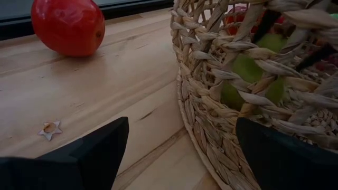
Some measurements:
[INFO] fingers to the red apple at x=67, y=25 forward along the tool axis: 12.0 cm.
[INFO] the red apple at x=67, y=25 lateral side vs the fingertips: Left.
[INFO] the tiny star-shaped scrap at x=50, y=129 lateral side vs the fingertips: Left.
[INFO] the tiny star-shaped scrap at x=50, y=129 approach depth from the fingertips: 5.8 cm.
